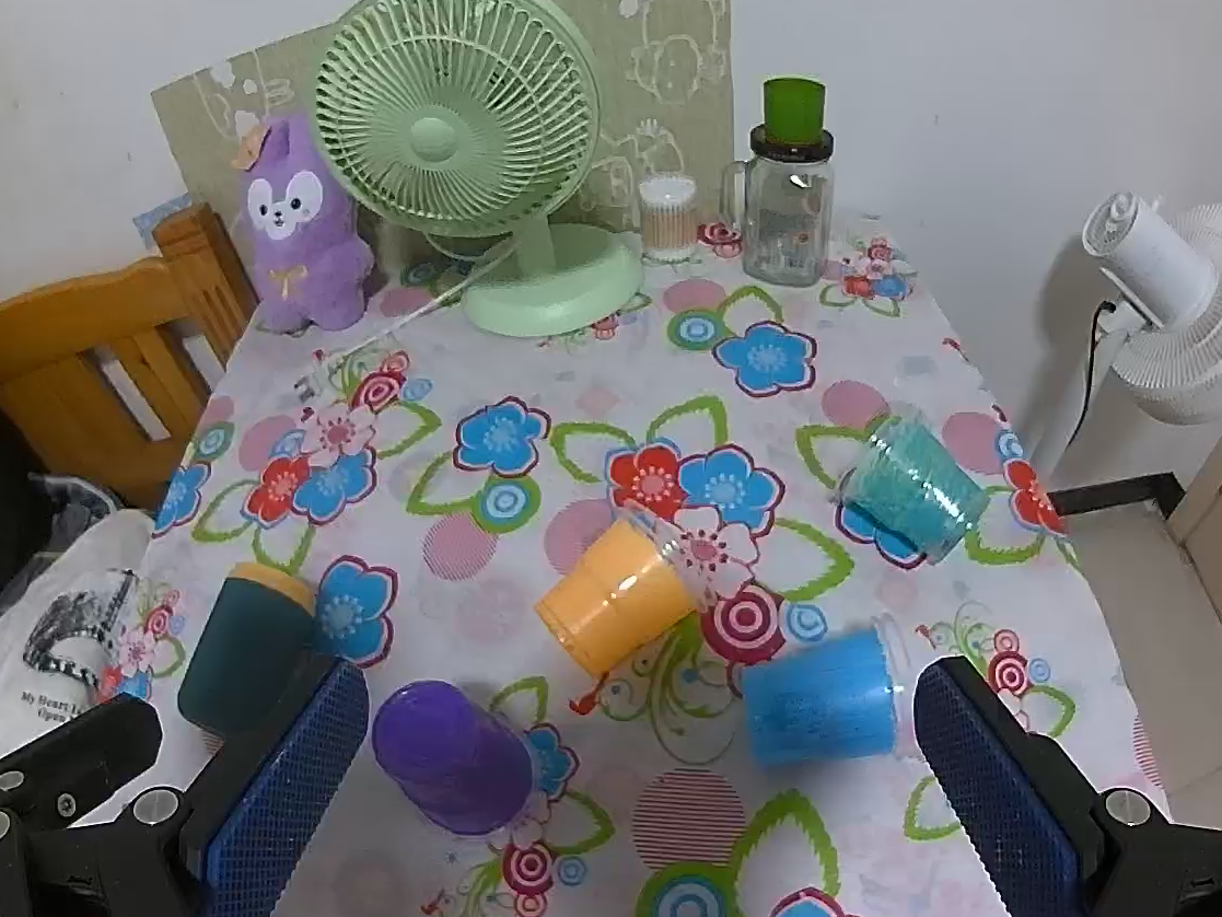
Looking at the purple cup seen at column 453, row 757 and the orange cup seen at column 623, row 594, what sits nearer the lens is the purple cup.
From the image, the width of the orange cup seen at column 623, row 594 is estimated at eight centimetres.
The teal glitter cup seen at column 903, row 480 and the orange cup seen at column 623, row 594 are eighteen centimetres apart.
